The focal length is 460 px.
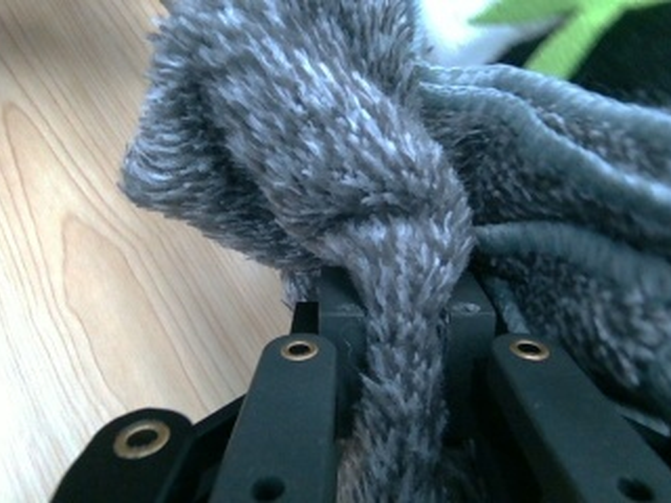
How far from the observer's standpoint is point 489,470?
0.07 m

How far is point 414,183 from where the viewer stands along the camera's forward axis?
77 millimetres

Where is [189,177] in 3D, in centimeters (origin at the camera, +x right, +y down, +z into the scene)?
(-2.8, -1.4, 8.7)

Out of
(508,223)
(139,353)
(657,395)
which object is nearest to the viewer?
(657,395)

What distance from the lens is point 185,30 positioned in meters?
0.08

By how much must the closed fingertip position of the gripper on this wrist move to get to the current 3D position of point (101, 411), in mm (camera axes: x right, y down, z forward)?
(-83, 42, 27)

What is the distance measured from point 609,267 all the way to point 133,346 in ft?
0.45

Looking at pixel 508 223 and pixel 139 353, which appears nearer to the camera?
pixel 508 223

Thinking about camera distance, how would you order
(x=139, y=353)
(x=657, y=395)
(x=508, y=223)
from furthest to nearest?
1. (x=139, y=353)
2. (x=508, y=223)
3. (x=657, y=395)

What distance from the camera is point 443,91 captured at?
94 millimetres

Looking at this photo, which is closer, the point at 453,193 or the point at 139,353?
the point at 453,193

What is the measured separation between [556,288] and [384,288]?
33 mm

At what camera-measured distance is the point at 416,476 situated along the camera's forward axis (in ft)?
0.24

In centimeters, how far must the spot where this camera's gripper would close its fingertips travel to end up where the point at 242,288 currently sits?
6.4

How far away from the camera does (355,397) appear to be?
79mm

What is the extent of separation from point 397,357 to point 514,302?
0.03 metres

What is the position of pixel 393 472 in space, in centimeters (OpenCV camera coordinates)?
(1.0, 3.6, 7.5)

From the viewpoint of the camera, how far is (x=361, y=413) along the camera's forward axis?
0.254ft

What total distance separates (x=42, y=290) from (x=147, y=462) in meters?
0.12

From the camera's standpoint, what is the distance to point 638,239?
2.90 inches

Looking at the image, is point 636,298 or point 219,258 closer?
point 636,298

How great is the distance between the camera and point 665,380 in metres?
0.07

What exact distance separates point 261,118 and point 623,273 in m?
0.07

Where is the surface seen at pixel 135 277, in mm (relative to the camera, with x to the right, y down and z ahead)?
(-68, 9, 157)

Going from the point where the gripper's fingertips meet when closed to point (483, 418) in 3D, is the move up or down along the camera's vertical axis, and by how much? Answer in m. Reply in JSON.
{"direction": "down", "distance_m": 0.021}

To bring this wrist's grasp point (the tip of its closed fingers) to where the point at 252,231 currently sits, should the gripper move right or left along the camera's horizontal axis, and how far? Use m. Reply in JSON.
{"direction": "left", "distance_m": 0.030}

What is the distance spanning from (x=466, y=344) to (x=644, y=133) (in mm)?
46
